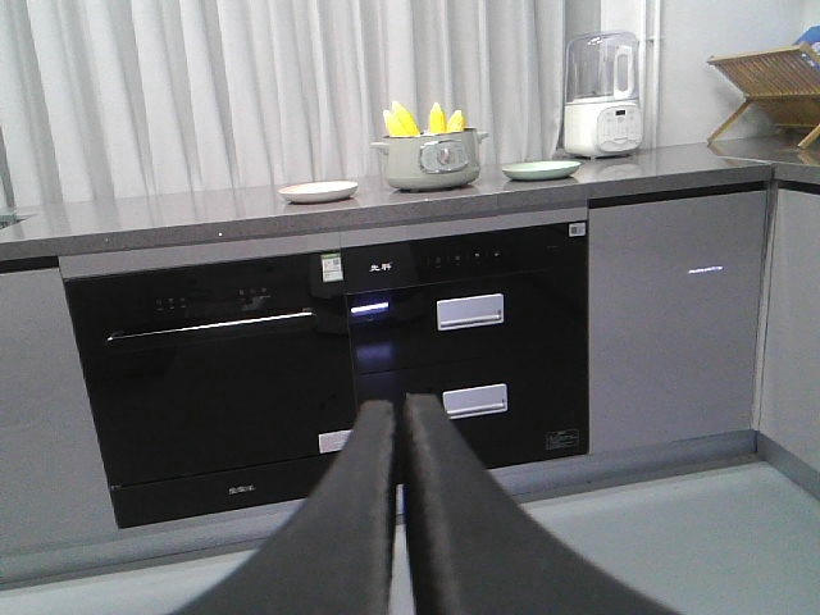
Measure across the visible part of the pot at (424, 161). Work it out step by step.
Actual size: about 22.3 cm
Endpoints: (386, 166), (477, 156)
Apparent size = sqrt((477 - 386)^2 + (166 - 156)^2) = 92 px
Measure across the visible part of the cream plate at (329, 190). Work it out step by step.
Actual size: about 17.3 cm
Endpoints: (284, 196), (356, 188)
Apparent size = sqrt((356 - 284)^2 + (196 - 188)^2) = 72 px
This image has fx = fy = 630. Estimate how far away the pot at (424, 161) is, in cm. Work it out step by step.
Distance = focal length * actual size / apparent size = 630 * 22.3 / 92 = 152.7 cm
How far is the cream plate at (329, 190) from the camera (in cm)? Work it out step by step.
Distance = focal length * actual size / apparent size = 630 * 17.3 / 72 = 151.4 cm
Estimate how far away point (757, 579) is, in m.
1.32
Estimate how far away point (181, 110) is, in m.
1.91
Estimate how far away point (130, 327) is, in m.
1.40
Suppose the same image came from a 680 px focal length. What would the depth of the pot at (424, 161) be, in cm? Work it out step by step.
Distance = focal length * actual size / apparent size = 680 * 22.3 / 92 = 164.8 cm
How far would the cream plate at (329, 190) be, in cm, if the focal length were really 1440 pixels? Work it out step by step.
Distance = focal length * actual size / apparent size = 1440 * 17.3 / 72 = 346.0 cm
